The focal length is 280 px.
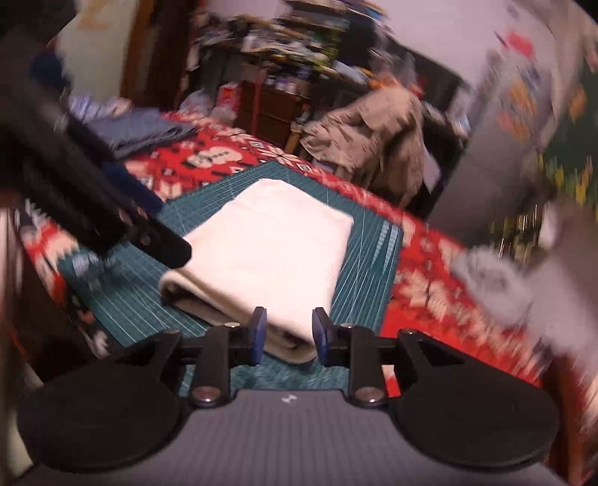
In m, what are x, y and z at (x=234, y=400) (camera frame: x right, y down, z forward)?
(-0.012, 0.034, 0.054)

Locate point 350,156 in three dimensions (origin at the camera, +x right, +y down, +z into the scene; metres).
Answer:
(0.263, -0.377, 1.112)

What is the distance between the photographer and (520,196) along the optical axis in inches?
47.68

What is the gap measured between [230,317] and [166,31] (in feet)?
10.361

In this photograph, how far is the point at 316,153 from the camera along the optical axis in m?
1.146

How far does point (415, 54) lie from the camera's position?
149.1 centimetres

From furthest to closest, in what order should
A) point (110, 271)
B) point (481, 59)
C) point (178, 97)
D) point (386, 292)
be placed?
1. point (178, 97)
2. point (481, 59)
3. point (386, 292)
4. point (110, 271)

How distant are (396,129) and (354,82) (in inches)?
27.23

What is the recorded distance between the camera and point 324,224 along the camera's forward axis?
1.038ft

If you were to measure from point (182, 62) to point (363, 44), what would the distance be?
55.54 inches

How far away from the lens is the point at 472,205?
1.401m

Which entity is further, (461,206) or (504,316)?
(461,206)

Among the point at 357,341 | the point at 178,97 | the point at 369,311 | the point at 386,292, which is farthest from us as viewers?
the point at 178,97

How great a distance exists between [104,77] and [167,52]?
1115 mm

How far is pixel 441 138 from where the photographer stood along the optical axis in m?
1.417

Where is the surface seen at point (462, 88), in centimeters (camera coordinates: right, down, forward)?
(129.5, -116.8, 151.8)

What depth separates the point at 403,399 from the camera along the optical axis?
0.050 metres

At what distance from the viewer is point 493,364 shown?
0.905ft

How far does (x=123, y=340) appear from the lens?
18.4 centimetres

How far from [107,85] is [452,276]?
213.4 centimetres

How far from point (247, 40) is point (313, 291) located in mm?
2210

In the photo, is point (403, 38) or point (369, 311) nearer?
point (369, 311)

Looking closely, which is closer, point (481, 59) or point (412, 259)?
point (412, 259)
